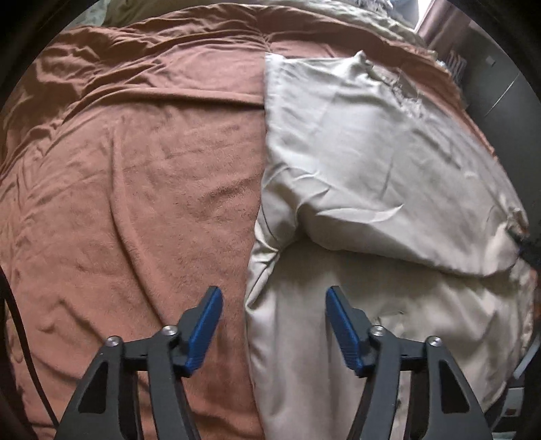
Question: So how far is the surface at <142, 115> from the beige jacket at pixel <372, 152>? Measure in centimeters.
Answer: Approximately 26.2 centimeters.

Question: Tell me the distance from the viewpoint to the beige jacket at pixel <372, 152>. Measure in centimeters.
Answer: That's 17.7 centimeters.

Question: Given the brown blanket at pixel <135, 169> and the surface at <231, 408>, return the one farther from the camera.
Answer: The farther one is the brown blanket at pixel <135, 169>.

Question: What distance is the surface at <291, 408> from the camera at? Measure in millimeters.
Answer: Somewhere near 92 millimeters.

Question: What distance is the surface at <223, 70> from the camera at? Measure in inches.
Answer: It's about 9.5 inches away.

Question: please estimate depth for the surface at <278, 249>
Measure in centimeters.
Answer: Roughly 12.8 centimeters.

